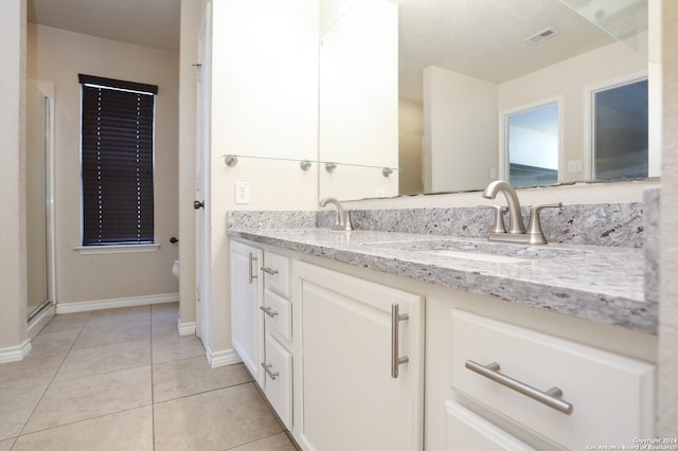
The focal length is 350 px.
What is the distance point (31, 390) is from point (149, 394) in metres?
0.60

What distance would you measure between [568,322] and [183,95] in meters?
2.72

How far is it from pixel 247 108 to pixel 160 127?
1970 mm

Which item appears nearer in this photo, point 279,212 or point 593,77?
point 593,77

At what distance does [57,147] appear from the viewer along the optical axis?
3.05 metres

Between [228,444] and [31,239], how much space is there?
7.57 feet

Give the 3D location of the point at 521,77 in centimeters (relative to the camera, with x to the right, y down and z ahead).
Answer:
(60, -48, 115)

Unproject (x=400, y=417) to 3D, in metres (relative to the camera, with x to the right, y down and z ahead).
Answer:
(0.12, 0.37, 0.67)

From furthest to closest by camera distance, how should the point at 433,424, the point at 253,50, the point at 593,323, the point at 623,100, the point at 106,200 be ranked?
the point at 106,200 > the point at 253,50 > the point at 623,100 > the point at 433,424 > the point at 593,323

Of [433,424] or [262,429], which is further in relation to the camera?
[262,429]

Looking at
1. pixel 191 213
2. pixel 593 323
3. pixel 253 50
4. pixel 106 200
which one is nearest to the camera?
pixel 593 323

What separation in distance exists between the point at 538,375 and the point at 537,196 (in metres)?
0.80

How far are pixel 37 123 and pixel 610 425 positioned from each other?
359 centimetres

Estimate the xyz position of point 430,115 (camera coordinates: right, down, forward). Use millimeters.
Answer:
(388, -464, 1492)

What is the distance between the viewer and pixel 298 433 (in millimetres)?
1106

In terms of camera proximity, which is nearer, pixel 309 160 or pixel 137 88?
pixel 309 160

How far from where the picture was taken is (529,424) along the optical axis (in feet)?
1.49

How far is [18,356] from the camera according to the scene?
2.07 meters

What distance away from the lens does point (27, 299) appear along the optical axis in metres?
2.29

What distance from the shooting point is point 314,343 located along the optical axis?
0.98m

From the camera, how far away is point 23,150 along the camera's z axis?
7.02ft

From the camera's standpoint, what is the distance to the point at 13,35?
81.1 inches

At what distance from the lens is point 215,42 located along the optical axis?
1.88 metres
